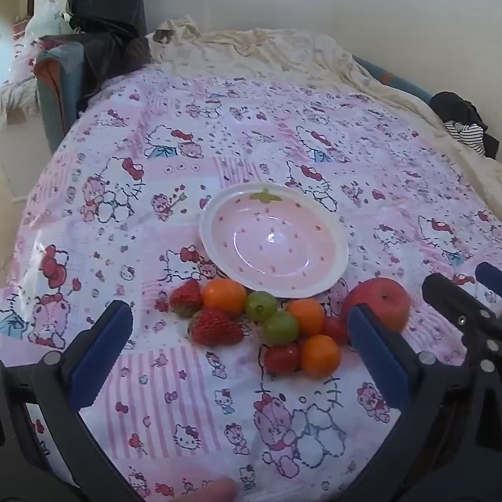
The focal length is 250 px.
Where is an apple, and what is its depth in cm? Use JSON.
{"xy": [384, 294], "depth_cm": 23.3}
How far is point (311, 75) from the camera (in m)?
1.13
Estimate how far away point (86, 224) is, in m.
0.28
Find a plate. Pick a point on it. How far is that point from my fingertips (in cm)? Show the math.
Where the fingertips would meet: at (238, 297), depth ≈ 13.1 cm
Plate: at (268, 235), depth ≈ 35.3 cm
Forward = object depth − fingertip depth = 35.3 − 13.1 = 22.2 cm
Right of the fingertips ≈ 4.2 cm
Down from the fingertips ≈ -2.8 cm
Distance = √(forward² + right² + down²) = √(22.2² + 4.2² + (-2.8)²) = 22.8 cm
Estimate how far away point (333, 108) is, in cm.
76.7
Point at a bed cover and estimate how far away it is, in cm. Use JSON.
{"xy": [181, 415], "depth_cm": 15.0}
